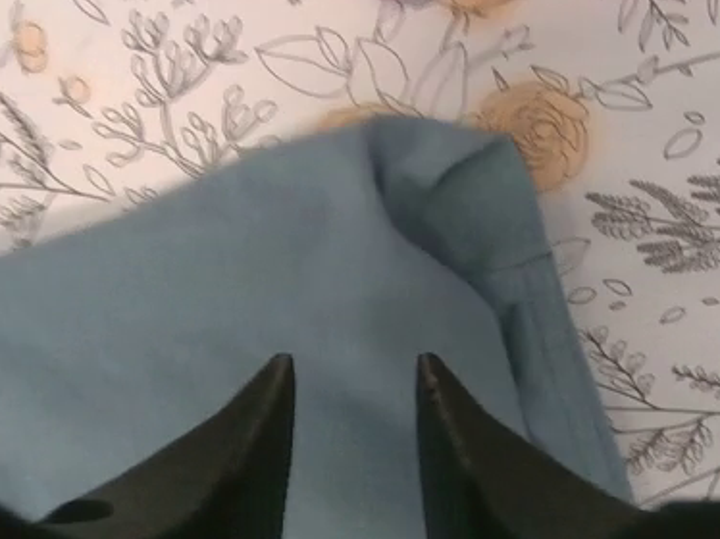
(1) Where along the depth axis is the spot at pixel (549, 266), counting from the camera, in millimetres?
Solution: It's roughly 178 mm from the lens.
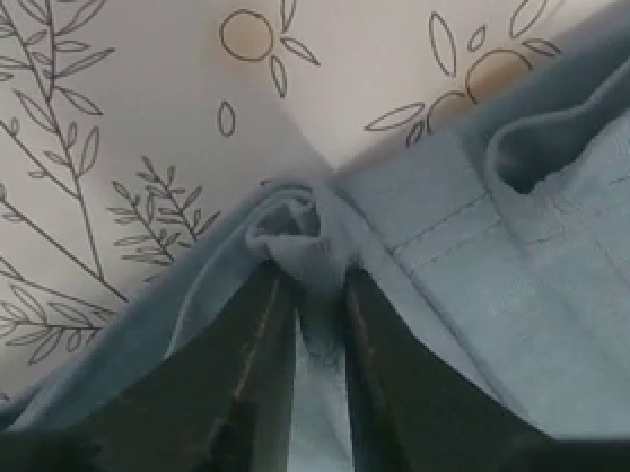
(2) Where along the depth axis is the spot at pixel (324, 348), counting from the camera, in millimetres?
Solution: It's roughly 164 mm from the lens.
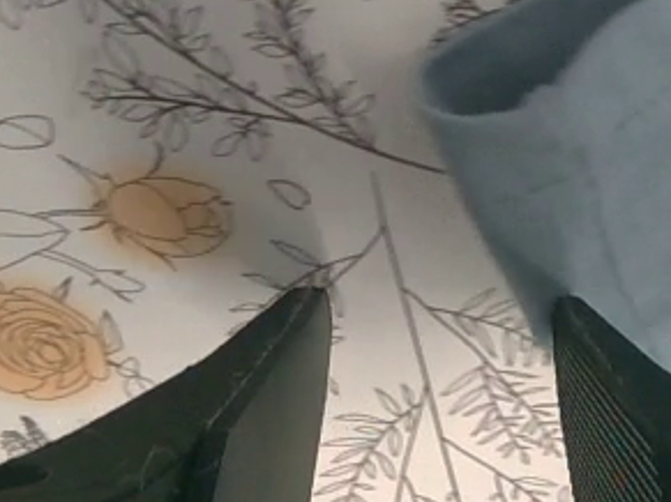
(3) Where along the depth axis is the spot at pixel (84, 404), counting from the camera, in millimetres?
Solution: It's roughly 175 mm from the lens.
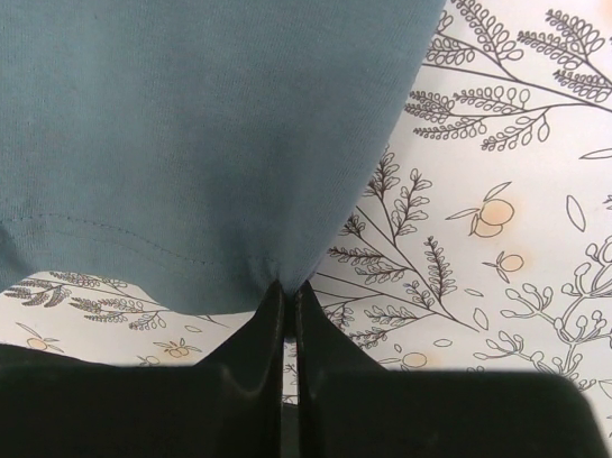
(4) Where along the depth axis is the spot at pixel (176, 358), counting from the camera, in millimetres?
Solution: It's roughly 183 mm from the lens.
